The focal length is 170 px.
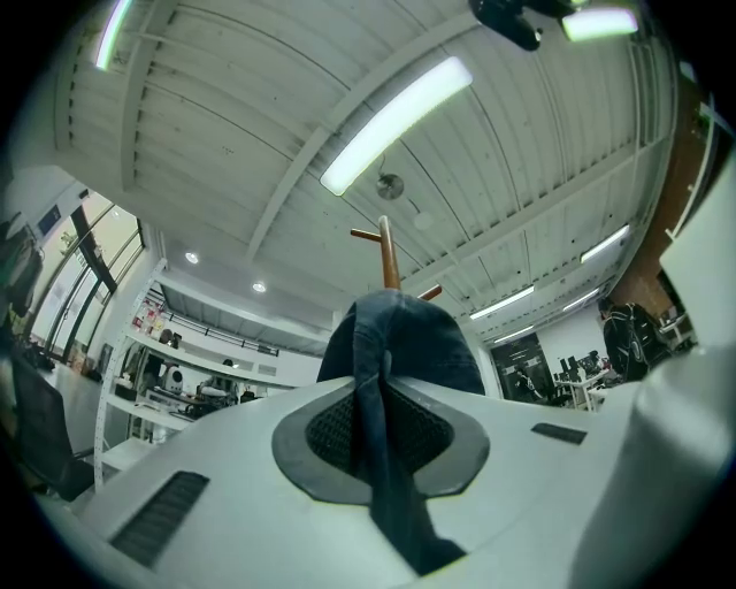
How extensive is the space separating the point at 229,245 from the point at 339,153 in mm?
1726

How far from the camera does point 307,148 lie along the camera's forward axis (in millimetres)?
964

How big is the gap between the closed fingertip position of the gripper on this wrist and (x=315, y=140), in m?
1.424

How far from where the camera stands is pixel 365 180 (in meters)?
1.366

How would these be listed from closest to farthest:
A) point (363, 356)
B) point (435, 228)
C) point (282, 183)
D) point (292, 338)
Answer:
point (363, 356)
point (282, 183)
point (292, 338)
point (435, 228)

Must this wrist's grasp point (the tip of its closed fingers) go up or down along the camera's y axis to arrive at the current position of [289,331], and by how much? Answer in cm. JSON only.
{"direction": "down", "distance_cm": 27.7}

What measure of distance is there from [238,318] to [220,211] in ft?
4.074

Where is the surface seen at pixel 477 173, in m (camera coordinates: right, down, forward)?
(1.004, -1.134, 1.268)

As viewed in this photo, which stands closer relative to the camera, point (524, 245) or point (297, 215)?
point (297, 215)

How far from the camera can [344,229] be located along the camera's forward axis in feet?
5.901

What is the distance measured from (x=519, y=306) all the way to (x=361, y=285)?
12.621ft

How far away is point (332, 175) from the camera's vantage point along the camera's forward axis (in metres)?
1.002

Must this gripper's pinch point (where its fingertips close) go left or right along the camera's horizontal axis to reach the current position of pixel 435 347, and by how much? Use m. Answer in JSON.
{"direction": "right", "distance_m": 0.039}

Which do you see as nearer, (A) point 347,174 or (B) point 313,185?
(A) point 347,174

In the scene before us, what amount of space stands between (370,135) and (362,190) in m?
0.648

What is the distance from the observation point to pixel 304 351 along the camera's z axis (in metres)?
1.877

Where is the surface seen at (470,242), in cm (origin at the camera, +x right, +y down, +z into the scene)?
(124.1, -64.5, 191.6)

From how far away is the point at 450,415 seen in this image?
0.057 metres

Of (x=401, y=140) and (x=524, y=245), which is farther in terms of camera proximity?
(x=524, y=245)

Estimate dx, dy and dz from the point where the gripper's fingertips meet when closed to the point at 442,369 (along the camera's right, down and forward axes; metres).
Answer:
(0.044, 0.002, 0.005)

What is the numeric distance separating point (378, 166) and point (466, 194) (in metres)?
0.913

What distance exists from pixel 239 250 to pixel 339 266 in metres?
1.283

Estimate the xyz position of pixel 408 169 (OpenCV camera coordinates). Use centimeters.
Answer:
(33.3, -107.8, 128.9)

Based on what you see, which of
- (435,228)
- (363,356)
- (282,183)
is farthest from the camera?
(435,228)

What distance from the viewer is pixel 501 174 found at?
1.241 metres

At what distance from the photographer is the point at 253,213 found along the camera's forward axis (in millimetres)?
1507

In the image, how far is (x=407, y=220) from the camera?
67.78 inches
